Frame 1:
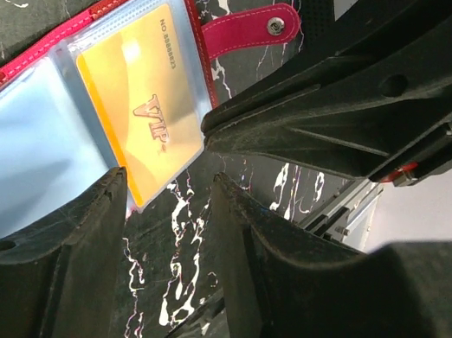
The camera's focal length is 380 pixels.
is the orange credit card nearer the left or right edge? left
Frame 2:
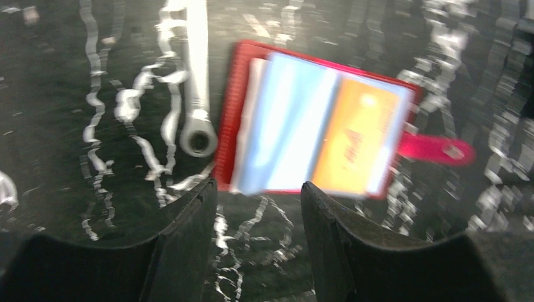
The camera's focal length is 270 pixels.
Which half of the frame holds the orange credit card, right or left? right
